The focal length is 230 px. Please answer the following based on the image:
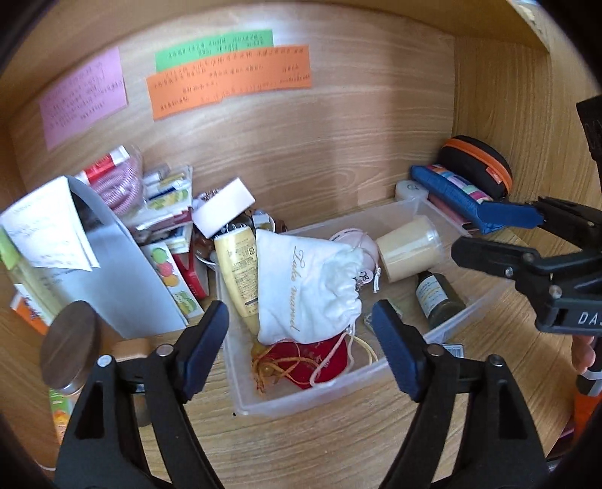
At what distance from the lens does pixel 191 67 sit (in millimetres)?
190

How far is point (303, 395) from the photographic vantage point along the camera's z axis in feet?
0.380

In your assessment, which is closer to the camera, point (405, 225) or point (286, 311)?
point (286, 311)

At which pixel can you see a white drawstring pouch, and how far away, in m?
(307,286), 0.193 m

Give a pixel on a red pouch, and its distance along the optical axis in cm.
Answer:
(311, 362), 18.0 cm

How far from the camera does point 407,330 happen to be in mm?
83

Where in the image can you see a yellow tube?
[239,270]

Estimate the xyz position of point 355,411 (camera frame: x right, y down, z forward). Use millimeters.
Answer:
(47, 146, 158)

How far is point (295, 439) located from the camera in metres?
0.143

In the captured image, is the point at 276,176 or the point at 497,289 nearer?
the point at 497,289

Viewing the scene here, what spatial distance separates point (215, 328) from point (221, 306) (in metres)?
0.013

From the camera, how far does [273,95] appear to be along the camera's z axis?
9.90 inches

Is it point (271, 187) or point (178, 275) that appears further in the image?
point (271, 187)

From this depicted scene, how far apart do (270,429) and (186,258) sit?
0.633 feet

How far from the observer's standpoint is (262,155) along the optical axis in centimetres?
29.7

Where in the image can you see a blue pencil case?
(458, 196)

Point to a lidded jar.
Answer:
(70,344)

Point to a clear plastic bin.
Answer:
(351, 381)

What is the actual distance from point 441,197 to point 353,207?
16.1cm

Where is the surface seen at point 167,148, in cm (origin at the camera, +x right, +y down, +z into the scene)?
(-17.0, -12.1, 24.0)

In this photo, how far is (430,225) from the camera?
0.708 ft

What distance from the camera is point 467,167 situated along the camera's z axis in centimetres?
31.0

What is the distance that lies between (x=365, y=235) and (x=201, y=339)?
0.202 meters
